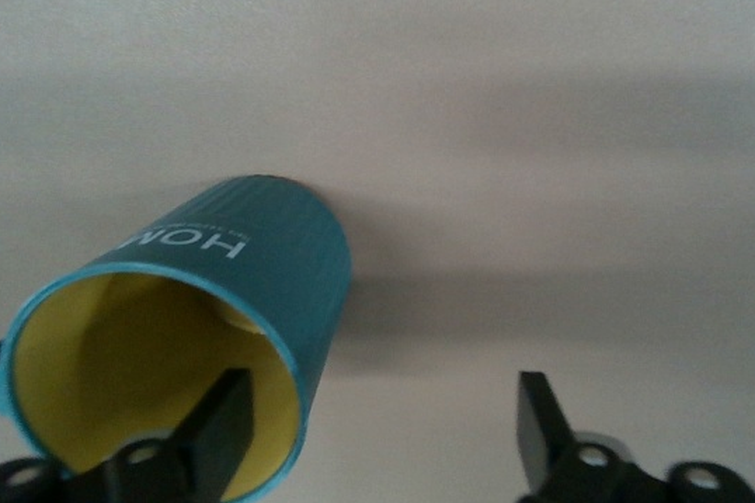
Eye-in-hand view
How far to the side of the end effector does the cup lie?
Options: 4.1 cm to the right | 4.1 cm to the left
Answer: 4.1 cm to the left
